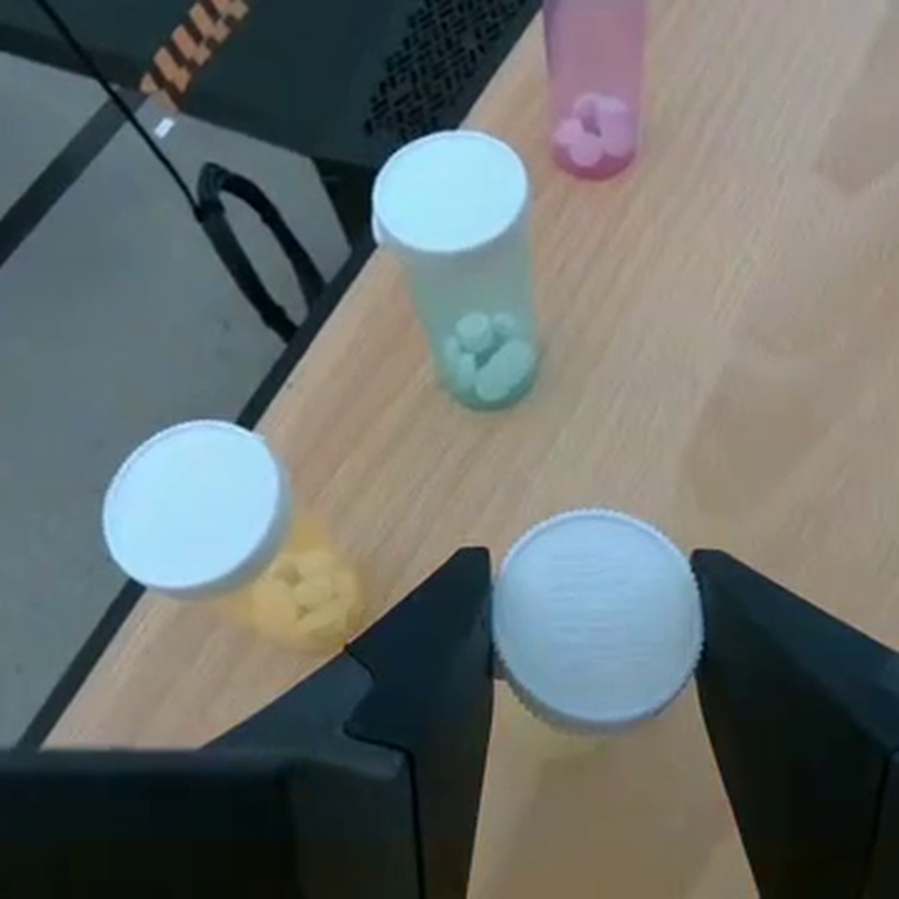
If the yellow bottle at column 213, row 540 started tipping sideways toward the pink bottle at column 590, row 148, which side of the yellow bottle at column 213, row 540, right or left as the camera sees it, would need a brace? Return JSON.
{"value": "right"}
Tallying items from right to left across the image, does the pink bottle at column 590, row 148 get tallied before the yellow bottle at column 213, row 540? Return JSON.
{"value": "yes"}
Scanning the photo from top to bottom, which of the yellow bottle at column 213, row 540 or the pink bottle at column 590, row 148 would you reach last? Return JSON.
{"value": "the yellow bottle"}
